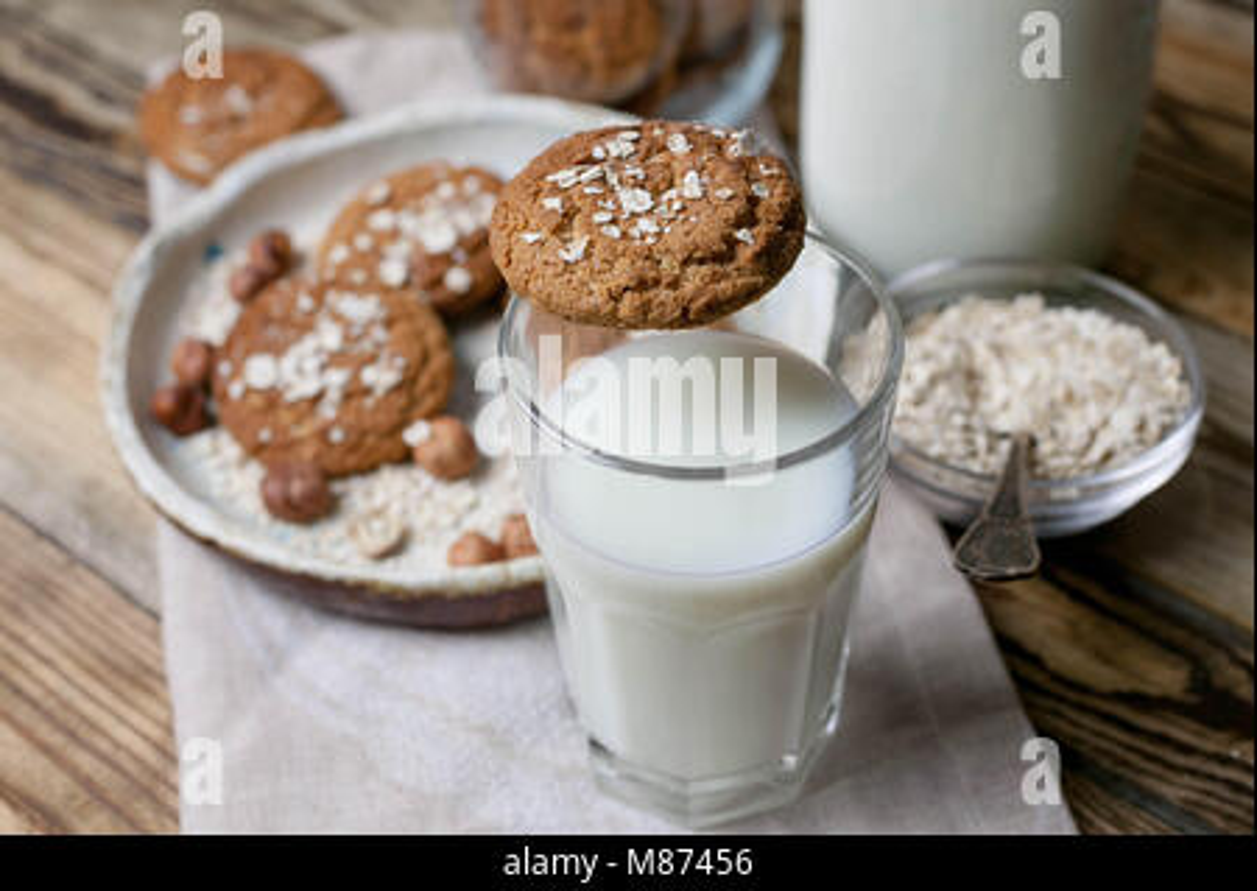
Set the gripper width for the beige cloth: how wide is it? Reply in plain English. The span of the beige cloth from edge to edge is 258mm.
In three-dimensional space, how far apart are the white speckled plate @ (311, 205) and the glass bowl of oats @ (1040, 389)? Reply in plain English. The glass bowl of oats @ (1040, 389) lies at a distance from the white speckled plate @ (311, 205) of about 259mm.
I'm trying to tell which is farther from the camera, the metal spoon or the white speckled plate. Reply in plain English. Seen from the camera, of the metal spoon and the white speckled plate the further one is the white speckled plate.
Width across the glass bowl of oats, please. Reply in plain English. To grasp the glass bowl of oats, the gripper must open about 88mm.
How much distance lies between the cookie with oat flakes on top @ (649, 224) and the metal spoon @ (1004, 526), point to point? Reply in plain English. Between the cookie with oat flakes on top @ (649, 224) and the metal spoon @ (1004, 526), the distance is 162mm.
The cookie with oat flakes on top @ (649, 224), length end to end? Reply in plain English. The longest visible dimension of the cookie with oat flakes on top @ (649, 224) is 72mm.
